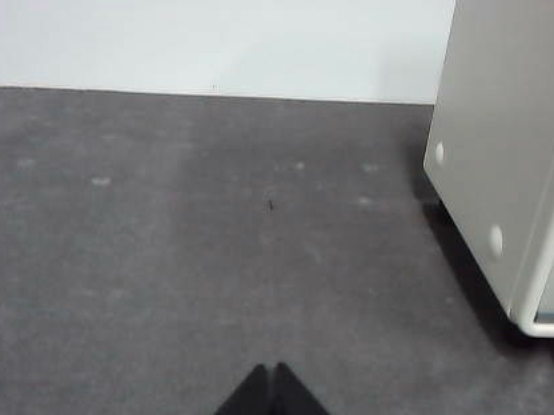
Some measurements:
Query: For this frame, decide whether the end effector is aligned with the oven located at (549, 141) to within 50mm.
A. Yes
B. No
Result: B
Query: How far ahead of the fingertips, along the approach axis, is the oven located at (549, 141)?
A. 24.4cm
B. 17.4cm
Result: B
